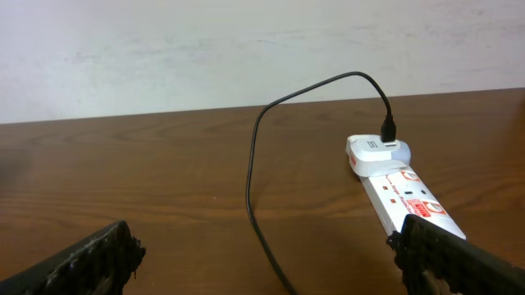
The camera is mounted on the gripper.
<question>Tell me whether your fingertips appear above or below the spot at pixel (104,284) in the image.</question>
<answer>above</answer>
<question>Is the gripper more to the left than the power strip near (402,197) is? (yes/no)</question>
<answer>yes</answer>
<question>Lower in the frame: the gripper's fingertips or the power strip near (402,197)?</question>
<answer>the gripper's fingertips</answer>
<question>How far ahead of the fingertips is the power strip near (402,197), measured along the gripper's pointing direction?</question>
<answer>17.8 cm</answer>
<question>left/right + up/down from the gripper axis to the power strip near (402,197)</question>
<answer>16.0 cm right, 10.6 cm down</answer>
